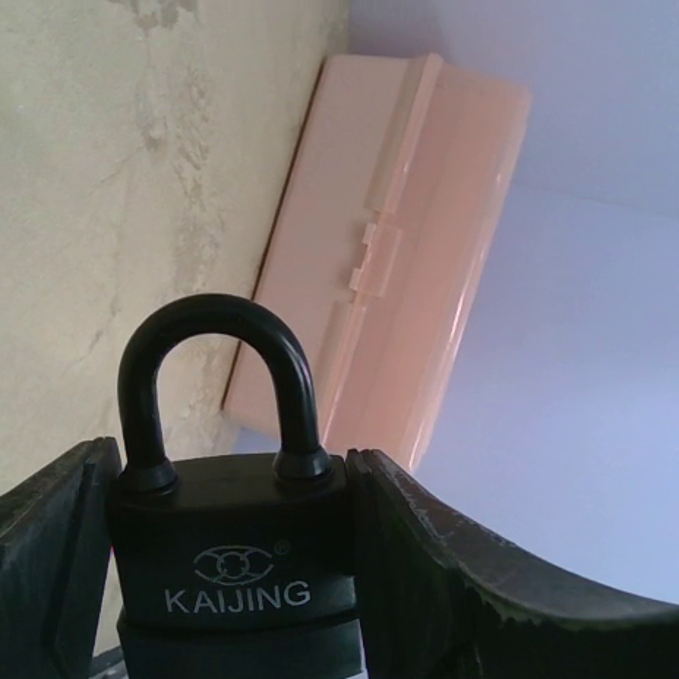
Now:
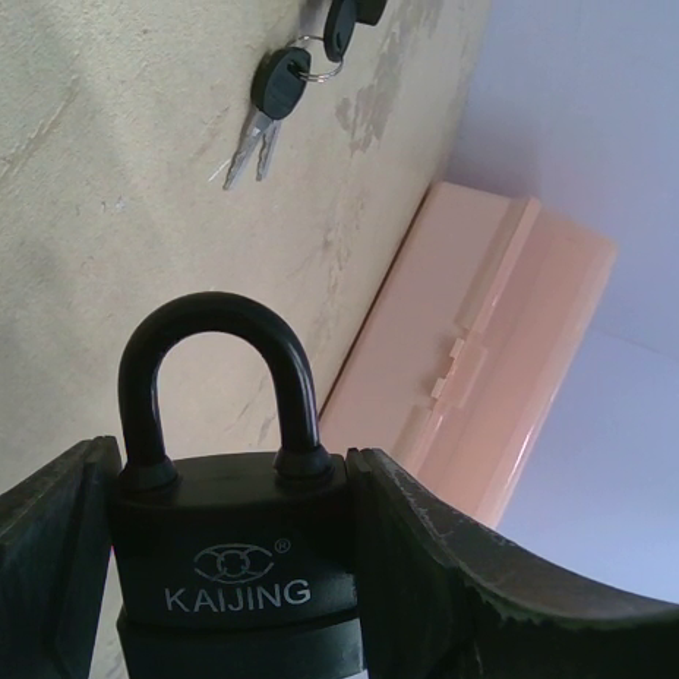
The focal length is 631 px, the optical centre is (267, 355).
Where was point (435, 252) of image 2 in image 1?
[336, 134]
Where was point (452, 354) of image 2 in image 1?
[366, 241]
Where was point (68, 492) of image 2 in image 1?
on the gripper
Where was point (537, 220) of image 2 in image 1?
[440, 78]
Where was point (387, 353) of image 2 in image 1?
[300, 252]
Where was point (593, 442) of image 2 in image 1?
[548, 309]
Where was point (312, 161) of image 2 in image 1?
[66, 46]
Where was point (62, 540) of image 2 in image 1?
on the gripper
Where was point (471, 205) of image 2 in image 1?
[368, 75]
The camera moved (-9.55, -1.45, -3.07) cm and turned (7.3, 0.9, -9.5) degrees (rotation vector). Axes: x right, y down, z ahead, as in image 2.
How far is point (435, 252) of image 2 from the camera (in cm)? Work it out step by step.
Same point in image 1: (336, 134)
Lens distortion: small
Without the rotation = (336, 134) rotated by (-7.3, -0.9, 9.5) degrees = (352, 234)
Disparity in x = 352 - 435 = -83 px
Pixels from centre = 352 - 267 = 85 px
Depth = (focal length × move right - pixels from centre × move ahead) / disparity = (631 × (-9.55) - 85 × (-3.07)) / (-83) = (-6026.05 - (-260.95)) / (-83) = -5765.1 / (-83) = 69.5 cm
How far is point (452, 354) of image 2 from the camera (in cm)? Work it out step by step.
Same point in image 1: (366, 241)
Lens distortion: small
Without the rotation = (366, 241) rotated by (-7.3, -0.9, 9.5) degrees = (365, 339)
Disparity in x = 365 - 452 = -87 px
Pixels from centre = 365 - 267 = 98 px
Depth = (focal length × move right - pixels from centre × move ahead) / disparity = (631 × (-9.55) - 98 × (-3.07)) / (-87) = (-6026.05 - (-300.86)) / (-87) = -5725.19 / (-87) = 65.8 cm
